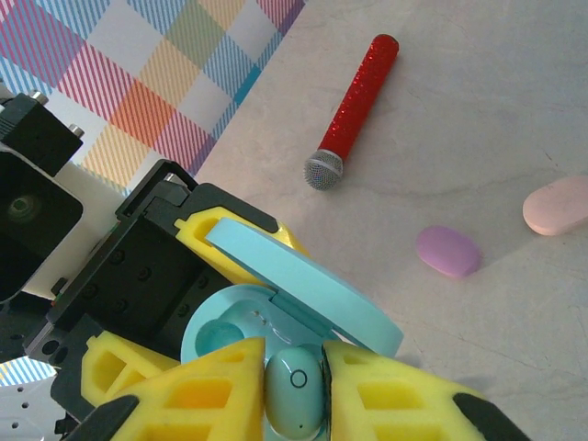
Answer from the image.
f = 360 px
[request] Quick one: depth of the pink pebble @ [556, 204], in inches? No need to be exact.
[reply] 12 in from the camera.
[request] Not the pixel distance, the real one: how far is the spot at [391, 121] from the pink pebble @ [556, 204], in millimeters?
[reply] Best guess: 222 mm.
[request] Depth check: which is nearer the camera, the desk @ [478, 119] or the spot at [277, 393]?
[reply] That would be the spot at [277, 393].
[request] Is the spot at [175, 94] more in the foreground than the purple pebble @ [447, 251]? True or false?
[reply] False.
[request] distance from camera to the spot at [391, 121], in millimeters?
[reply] Roughly 469 mm.
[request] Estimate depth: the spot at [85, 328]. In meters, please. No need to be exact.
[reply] Its depth is about 0.13 m.
